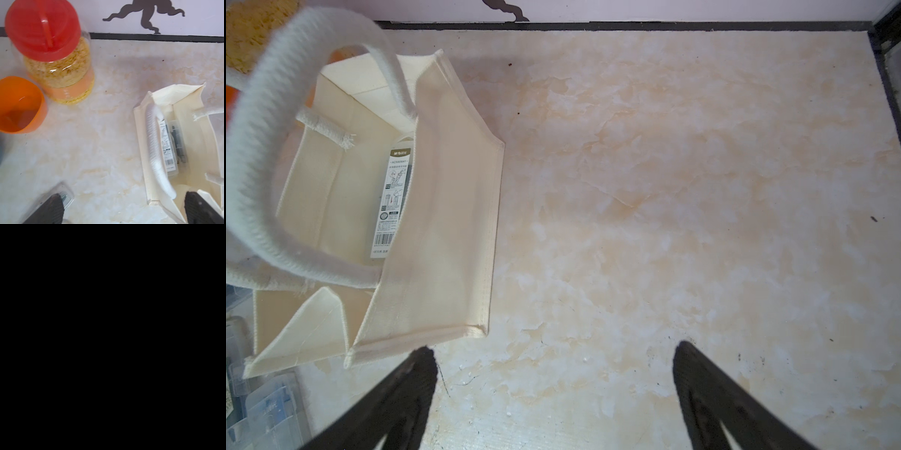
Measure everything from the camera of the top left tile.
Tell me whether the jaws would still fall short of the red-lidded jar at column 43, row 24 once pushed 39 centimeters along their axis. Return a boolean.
False
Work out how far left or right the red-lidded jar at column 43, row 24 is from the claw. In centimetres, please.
9.8 centimeters left.
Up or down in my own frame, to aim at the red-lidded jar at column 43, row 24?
Up.
